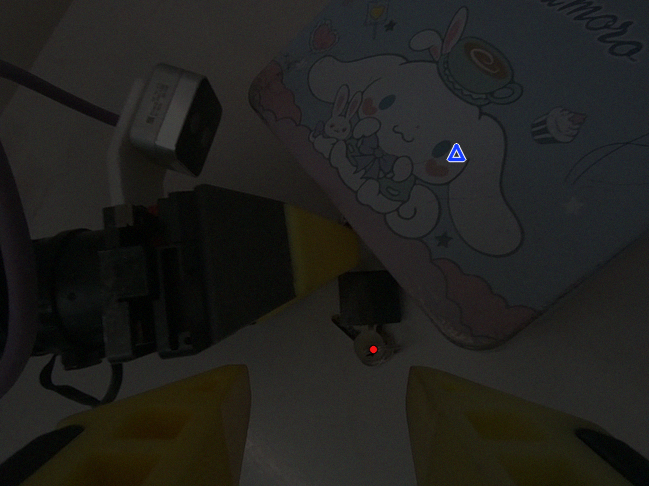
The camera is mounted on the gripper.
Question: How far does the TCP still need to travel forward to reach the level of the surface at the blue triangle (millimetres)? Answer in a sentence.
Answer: The axial distance from the jaws to the surface at the blue triangle is 80 millimeters.

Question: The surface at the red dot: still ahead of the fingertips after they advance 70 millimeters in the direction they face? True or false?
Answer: True

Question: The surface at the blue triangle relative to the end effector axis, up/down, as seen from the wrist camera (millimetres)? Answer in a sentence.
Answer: The up/down offset of the surface at the blue triangle from the tool axis, in the gripper frame, is 36 millimeters up.

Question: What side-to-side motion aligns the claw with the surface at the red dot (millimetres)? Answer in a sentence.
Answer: The left/right displacement of the surface at the red dot relative to the tool tip is 25 millimeters right.

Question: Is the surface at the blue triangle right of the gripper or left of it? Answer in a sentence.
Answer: The surface at the blue triangle lies to the gripper's right.

